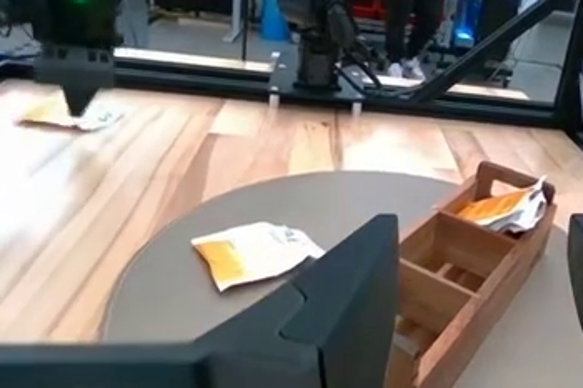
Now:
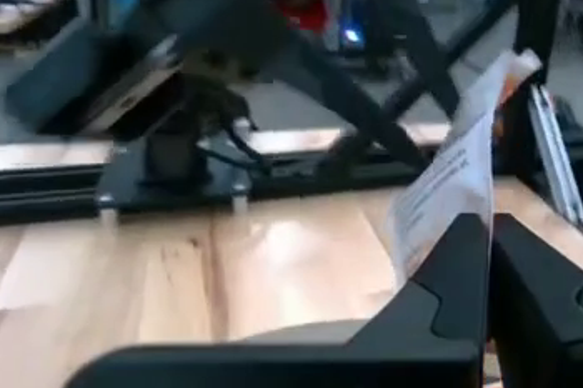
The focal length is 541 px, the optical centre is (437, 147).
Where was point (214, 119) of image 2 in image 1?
[345, 48]
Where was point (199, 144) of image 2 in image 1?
[335, 64]
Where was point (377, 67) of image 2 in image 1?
[484, 67]
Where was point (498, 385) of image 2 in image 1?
[497, 198]
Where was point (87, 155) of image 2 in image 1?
[259, 67]
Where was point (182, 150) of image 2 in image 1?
[324, 67]
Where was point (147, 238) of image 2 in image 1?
[297, 117]
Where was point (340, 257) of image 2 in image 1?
[418, 148]
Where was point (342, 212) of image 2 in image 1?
[424, 125]
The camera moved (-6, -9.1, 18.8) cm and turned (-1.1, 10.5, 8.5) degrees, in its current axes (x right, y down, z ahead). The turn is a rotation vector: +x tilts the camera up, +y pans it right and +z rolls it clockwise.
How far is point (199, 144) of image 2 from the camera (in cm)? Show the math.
Same point in image 1: (335, 64)
Lens distortion: small
Without the rotation = (335, 64) rotated by (1.1, -10.5, -8.5) degrees = (214, 73)
Shift in y = 73 − 144 = -71 px
Pixels from centre = 73 − 147 = -74 px
Depth = (focal length × move down − pixels from centre × move ahead) ÷ shift = (541 × (-9.1) − (-74) × 18.8) ÷ (-71) = (-4923.1 − (-1391.2)) ÷ (-71) = -3531.9 ÷ (-71) = 49.7 cm
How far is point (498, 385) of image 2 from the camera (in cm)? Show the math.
Same point in image 1: (497, 198)
Lens distortion: small
Without the rotation = (497, 198) rotated by (1.1, -10.5, -8.5) degrees = (404, 185)
Shift in y = 185 − 385 = -200 px
Pixels from centre = 185 − 147 = 38 px
Depth = (focal length × move down − pixels from centre × move ahead) ÷ shift = (541 × (-9.1) − 38 × 18.8) ÷ (-200) = (-4923.1 − 714.4) ÷ (-200) = -5637.5 ÷ (-200) = 28.2 cm
